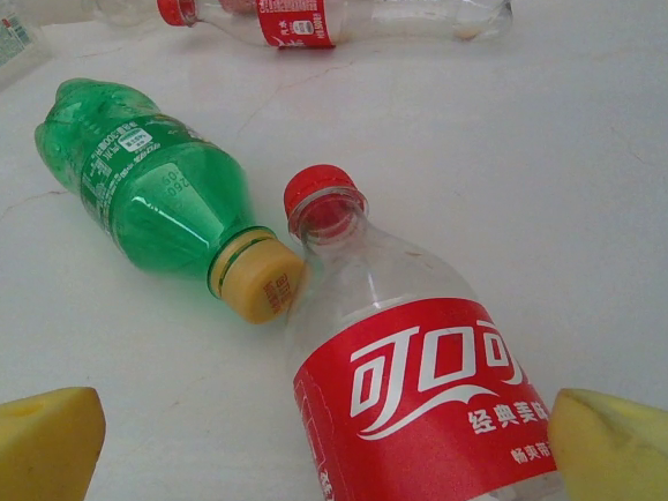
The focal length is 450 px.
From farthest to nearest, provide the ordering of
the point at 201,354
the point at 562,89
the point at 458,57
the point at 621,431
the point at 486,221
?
the point at 458,57 → the point at 562,89 → the point at 486,221 → the point at 201,354 → the point at 621,431

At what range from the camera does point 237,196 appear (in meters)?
0.175

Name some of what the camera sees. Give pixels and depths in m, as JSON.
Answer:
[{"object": "green bottle", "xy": [149, 193], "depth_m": 0.166}, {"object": "red-labelled bottle", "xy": [414, 401], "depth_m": 0.106}]

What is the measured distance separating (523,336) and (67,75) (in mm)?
374

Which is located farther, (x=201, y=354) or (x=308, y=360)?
(x=201, y=354)

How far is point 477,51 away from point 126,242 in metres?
0.251

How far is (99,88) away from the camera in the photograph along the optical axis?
213 millimetres

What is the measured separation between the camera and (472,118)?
0.848ft

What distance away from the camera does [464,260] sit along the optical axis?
0.198 m

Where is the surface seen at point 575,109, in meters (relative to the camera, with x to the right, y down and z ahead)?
(0.133, -0.078, 0.253)

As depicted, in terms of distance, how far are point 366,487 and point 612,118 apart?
236 millimetres

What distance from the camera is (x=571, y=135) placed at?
24.0 centimetres

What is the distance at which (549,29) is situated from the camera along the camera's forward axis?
0.307m

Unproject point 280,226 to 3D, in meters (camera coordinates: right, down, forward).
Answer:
(-0.026, -0.012, 0.222)

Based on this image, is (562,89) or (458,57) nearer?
(562,89)

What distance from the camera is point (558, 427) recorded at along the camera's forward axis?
0.304 feet

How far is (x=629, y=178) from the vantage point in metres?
0.217

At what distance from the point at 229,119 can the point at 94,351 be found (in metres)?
0.163
